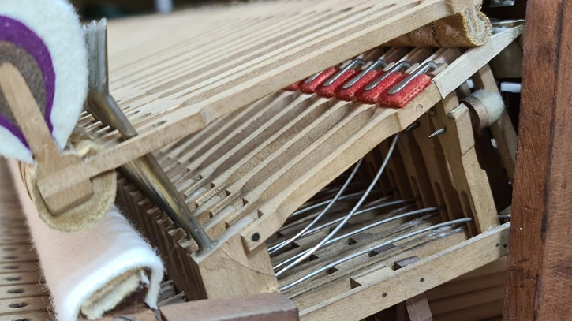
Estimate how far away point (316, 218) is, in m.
0.192
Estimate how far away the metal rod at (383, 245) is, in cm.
18.6
